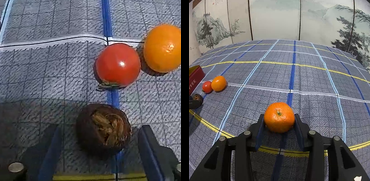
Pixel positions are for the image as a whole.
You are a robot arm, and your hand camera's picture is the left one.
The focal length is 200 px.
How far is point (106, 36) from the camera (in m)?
0.17
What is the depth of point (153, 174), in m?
0.08
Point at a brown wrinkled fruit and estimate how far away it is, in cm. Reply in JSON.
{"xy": [104, 133], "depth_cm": 11.2}
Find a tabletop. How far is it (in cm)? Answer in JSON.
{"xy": [163, 3], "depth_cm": 19.4}
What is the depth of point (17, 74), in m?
0.15
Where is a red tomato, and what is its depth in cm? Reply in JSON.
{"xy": [118, 66], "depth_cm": 12.8}
